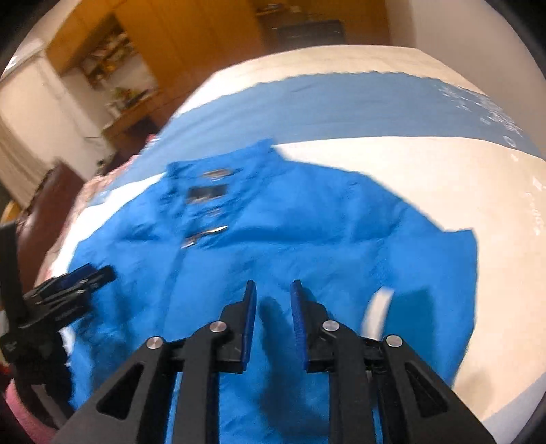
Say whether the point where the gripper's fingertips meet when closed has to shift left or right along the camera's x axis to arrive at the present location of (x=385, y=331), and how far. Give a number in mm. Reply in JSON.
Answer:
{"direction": "right", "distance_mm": 73}

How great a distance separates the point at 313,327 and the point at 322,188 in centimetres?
15.2

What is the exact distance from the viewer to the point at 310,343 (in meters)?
0.072

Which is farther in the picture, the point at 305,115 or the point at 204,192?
the point at 305,115

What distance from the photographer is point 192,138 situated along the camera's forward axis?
38.3cm

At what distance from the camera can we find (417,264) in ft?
0.422

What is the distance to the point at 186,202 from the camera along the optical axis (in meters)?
0.253

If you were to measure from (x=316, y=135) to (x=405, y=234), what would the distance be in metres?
0.197

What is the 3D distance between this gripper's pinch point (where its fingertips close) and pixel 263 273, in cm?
4.7

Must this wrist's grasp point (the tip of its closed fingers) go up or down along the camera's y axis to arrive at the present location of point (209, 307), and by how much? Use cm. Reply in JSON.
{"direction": "down", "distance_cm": 3.0}

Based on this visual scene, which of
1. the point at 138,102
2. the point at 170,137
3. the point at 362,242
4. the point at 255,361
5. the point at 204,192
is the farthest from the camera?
the point at 138,102

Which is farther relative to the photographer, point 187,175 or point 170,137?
point 170,137

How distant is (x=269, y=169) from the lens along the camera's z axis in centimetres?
23.8

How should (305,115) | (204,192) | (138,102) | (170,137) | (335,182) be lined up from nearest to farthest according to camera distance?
(335,182) → (204,192) → (305,115) → (170,137) → (138,102)

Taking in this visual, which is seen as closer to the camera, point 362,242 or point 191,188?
point 362,242

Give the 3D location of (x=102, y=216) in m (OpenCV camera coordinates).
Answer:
(-0.405, -0.039, 0.380)

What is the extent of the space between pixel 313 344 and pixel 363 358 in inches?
0.81

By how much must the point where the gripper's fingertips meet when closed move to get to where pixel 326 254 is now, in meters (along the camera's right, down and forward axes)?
(0.043, -0.018, 0.041)

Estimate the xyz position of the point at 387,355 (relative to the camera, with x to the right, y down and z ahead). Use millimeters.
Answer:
(41, 44, 58)

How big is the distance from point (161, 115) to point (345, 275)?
2459mm

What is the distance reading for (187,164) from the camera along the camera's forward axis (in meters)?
0.293

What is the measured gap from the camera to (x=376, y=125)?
26.2 cm

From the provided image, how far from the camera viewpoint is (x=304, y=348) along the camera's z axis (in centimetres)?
7.0

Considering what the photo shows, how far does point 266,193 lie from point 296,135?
0.131 metres

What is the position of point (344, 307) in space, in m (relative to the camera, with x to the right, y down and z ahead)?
(0.050, 0.053, 0.136)

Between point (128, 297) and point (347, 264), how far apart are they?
24.2 cm

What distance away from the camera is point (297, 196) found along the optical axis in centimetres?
20.8
